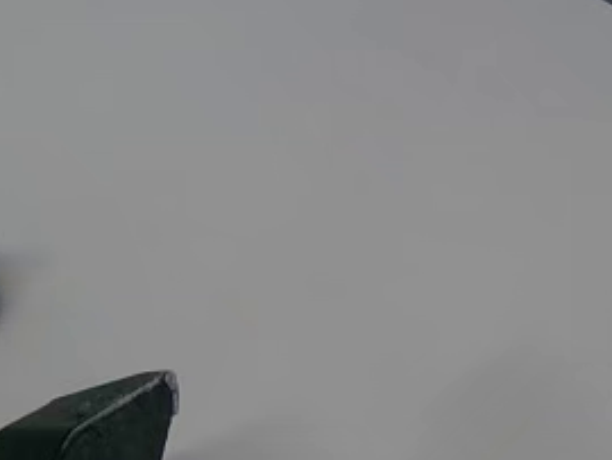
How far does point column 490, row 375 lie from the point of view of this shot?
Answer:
Point column 490, row 375 sits about 15.2 centimeters away.
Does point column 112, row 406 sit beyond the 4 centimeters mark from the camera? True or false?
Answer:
True
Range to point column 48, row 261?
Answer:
About 16.3 centimeters.
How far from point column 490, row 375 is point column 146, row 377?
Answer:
Around 7.4 centimeters, point to point.
